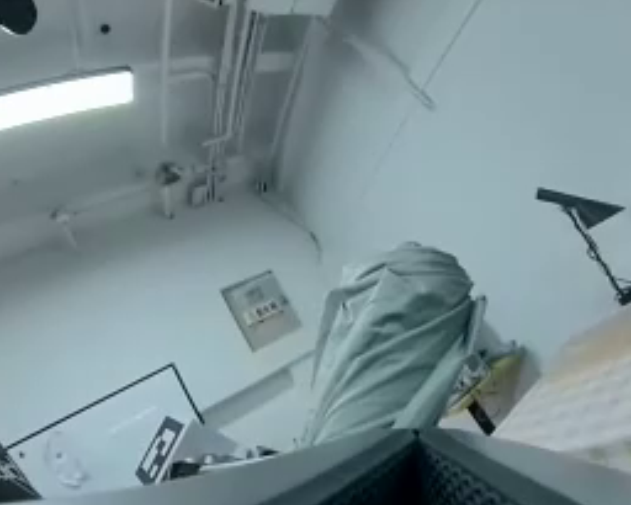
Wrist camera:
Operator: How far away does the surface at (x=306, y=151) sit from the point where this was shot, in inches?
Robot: 109.3
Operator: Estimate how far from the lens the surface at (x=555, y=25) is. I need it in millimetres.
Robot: 1030
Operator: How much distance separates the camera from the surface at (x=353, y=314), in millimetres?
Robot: 200
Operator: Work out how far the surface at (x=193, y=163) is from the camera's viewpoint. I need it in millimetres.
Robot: 2761
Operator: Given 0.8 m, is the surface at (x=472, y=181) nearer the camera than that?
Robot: No.
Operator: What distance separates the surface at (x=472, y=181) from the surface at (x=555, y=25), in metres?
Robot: 0.791
